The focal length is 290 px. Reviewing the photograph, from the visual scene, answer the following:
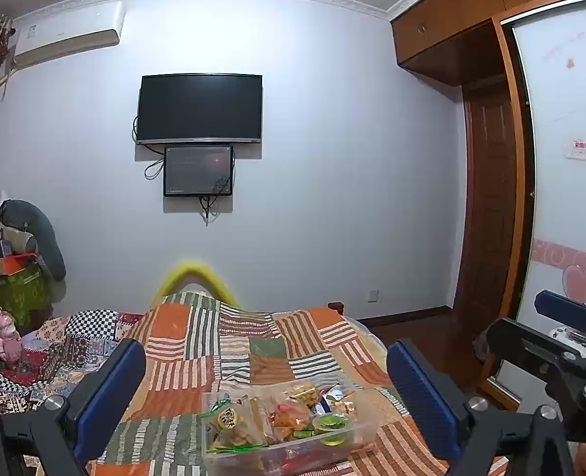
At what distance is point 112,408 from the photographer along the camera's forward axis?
0.07m

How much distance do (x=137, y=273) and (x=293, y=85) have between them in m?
1.54

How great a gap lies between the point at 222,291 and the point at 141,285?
51.2 cm

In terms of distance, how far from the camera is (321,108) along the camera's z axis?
5.875 ft

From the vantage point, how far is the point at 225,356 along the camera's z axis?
0.72 metres

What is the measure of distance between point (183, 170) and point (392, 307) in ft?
5.98

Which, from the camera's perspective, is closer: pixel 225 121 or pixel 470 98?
pixel 225 121

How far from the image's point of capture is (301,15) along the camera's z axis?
165.0cm

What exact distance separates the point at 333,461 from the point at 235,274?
151.0 cm

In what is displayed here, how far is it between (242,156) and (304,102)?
1.796 ft

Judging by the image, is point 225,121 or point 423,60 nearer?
point 225,121

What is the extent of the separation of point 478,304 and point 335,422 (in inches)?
86.48

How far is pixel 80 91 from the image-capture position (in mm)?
1314

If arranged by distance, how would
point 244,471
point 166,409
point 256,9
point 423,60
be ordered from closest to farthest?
point 244,471
point 166,409
point 256,9
point 423,60

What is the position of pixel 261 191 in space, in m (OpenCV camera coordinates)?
(-0.189, -0.282, 1.756)

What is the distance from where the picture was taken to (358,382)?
0.63m

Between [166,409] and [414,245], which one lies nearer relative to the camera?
[166,409]

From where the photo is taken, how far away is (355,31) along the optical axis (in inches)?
70.08

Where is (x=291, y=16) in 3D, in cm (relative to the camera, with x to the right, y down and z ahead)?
(3.2, -157.7, 163.2)

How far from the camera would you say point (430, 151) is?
208.9 cm

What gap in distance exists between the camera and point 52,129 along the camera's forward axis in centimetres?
129.2

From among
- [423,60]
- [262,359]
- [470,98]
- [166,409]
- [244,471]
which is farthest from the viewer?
[470,98]

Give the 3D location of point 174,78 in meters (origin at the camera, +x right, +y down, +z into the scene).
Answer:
(-0.670, -0.962, 1.437)
